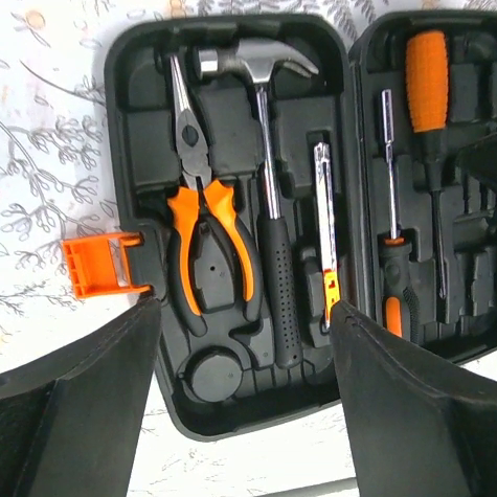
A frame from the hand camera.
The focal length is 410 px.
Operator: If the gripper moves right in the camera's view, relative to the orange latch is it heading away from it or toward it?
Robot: Away from it
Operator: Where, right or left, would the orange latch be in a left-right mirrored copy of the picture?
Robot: Right
